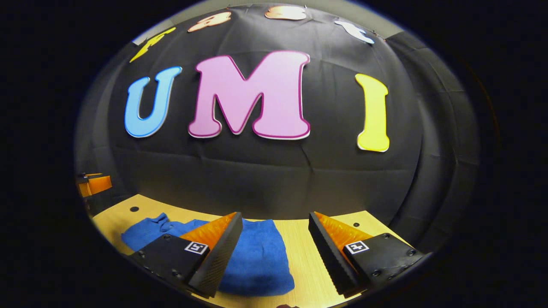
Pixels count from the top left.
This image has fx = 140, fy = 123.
Input: At what distance from the camera does the wooden table @ (308, 256) appear?
Output: 10.4 inches
Input: Tell me the distance between the camera and the surface at (373, 88).
Output: 13.6 inches
Input: How much more remote from the camera is the surface at (374, 173) than the surface at (326, 231)?
Output: 12.5 inches
Input: How far from the camera would you say the surface at (209, 193) is?
Output: 16.1 inches
Input: Tell me the distance between the surface at (326, 231) and the surface at (215, 167).
Output: 14.5 inches
